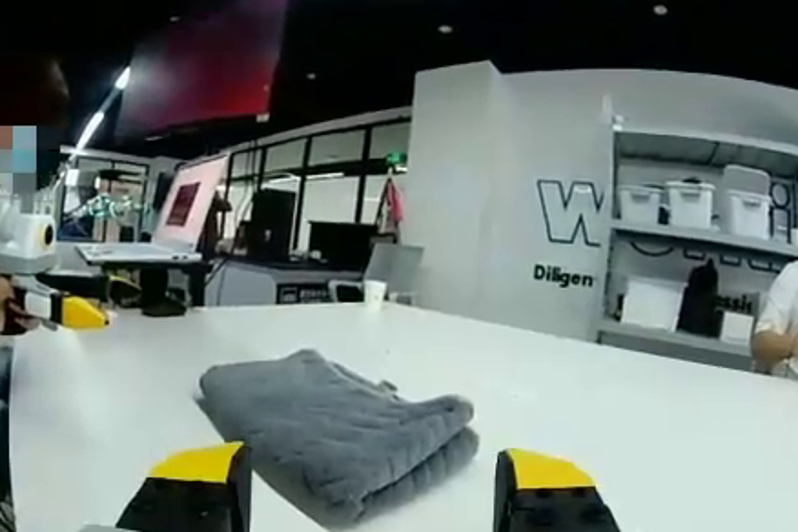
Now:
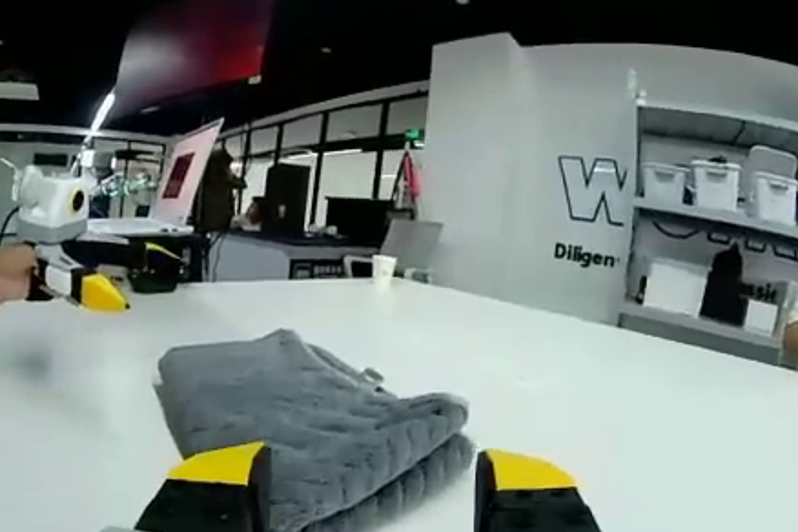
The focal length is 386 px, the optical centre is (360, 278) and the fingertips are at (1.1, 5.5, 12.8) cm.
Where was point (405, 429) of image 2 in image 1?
[427, 422]
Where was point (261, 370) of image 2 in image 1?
[293, 384]
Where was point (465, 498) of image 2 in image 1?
[480, 484]
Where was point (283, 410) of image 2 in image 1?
[321, 414]
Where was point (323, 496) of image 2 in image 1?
[378, 472]
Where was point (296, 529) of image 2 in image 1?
[359, 497]
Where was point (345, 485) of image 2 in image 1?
[392, 463]
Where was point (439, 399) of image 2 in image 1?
[450, 400]
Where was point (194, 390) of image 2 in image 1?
[241, 401]
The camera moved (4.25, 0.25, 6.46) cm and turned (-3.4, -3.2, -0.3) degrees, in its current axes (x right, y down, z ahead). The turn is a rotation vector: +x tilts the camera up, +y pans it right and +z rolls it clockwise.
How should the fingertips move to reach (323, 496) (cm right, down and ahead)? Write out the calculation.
In image 1: (378, 472)
Lens distortion: too large to triangulate
Depth by eye ≈ 17.8 cm
Right of the camera ≈ -2.0 cm
Down from the camera ≈ 11.4 cm
From the fingertips = (right, down, depth) - fingertips = (-2.0, 11.4, 17.8) - (1.1, 5.5, 12.8) = (-3.1, 5.9, 5.0) cm
Would closing now pinch that exact spot? no
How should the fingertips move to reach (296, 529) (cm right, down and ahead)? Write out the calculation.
In image 1: (359, 497)
Lens distortion: too large to triangulate
Depth by eye ≈ 16.4 cm
Right of the camera ≈ -3.3 cm
Down from the camera ≈ 12.8 cm
From the fingertips = (right, down, depth) - fingertips = (-3.3, 12.8, 16.4) - (1.1, 5.5, 12.8) = (-4.4, 7.3, 3.6) cm
Would closing now pinch that exact spot? no
